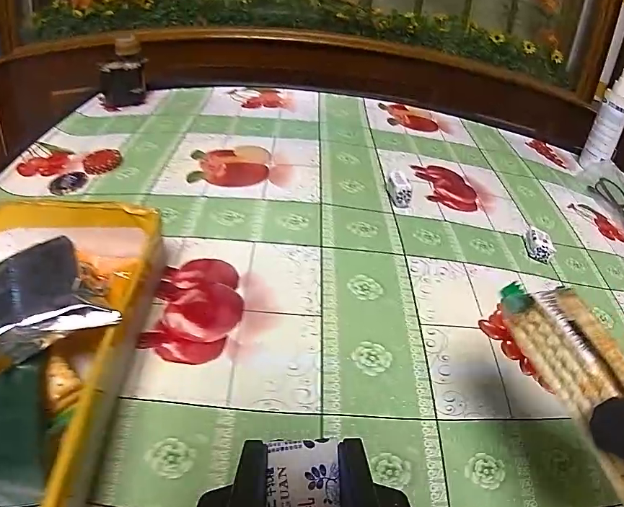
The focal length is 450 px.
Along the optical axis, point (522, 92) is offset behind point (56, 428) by 41.6 in.
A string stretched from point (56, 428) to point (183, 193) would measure 9.1 in.
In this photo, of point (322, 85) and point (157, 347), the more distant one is point (322, 85).
